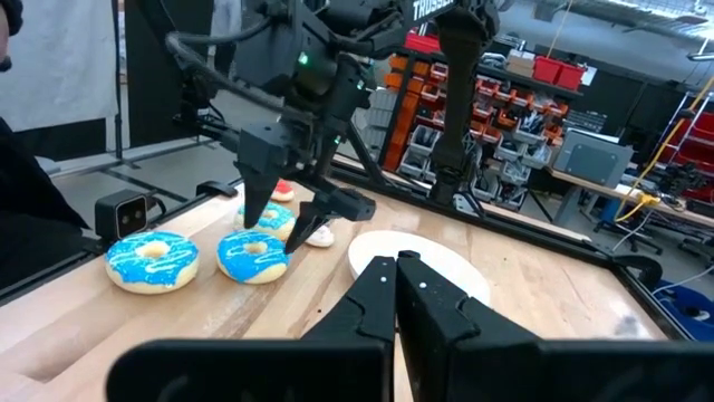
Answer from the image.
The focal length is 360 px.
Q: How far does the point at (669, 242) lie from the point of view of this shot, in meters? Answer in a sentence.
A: The point at (669, 242) appears at a camera distance of 3.527 m.
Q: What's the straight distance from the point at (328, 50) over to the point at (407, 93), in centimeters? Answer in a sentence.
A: Going straight from the point at (328, 50) to the point at (407, 93) covers 236.2 cm.
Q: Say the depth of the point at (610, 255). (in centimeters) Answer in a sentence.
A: In this image, the depth of the point at (610, 255) is roughly 74.6 cm.
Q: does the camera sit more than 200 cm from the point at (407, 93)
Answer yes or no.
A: Yes.
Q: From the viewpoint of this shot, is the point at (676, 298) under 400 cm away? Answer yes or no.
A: Yes.
